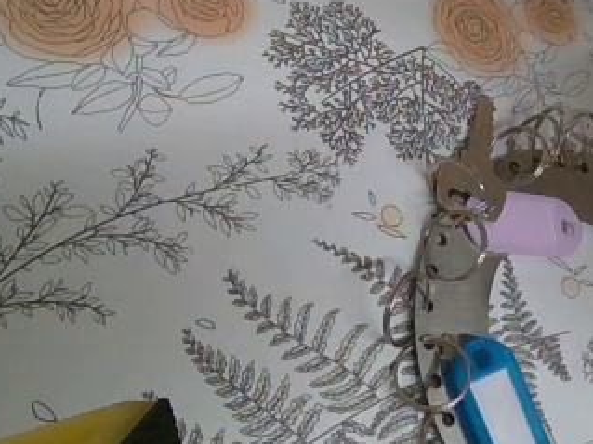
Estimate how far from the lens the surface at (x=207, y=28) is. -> Approximately 227 mm.
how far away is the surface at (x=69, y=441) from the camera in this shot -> Approximately 86 mm.
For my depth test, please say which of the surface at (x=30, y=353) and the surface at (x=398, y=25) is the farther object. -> Farther: the surface at (x=398, y=25)
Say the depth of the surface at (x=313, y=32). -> Approximately 240 mm.
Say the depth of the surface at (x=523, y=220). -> Its depth is about 248 mm.
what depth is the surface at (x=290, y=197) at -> The depth is 220 mm.
